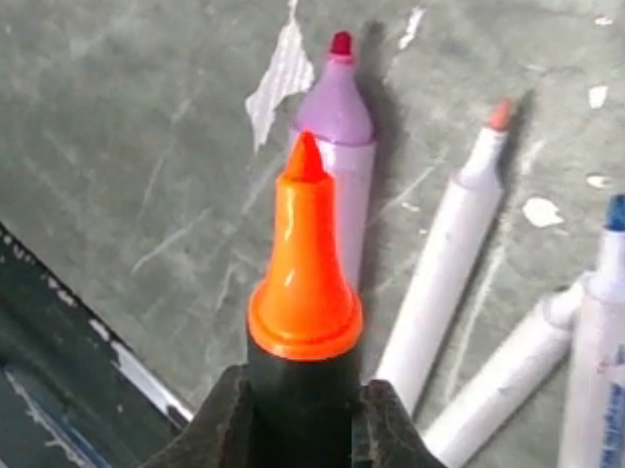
what depth is the spot at pixel (212,324) at
[A] 3in
[B] 6in
[C] 11in
=> C
How far away from the viewer does the spot at pixel (7,87) sit?
[A] 27in
[B] 13in
=> B
Tell me the distance from the viewpoint to the spot at pixel (408,33).
[A] 8in
[B] 4in
[C] 16in
=> A
whats closer to the camera the spot at pixel (187,318) or the spot at pixel (1,105)
[A] the spot at pixel (1,105)
[B] the spot at pixel (187,318)
=> B
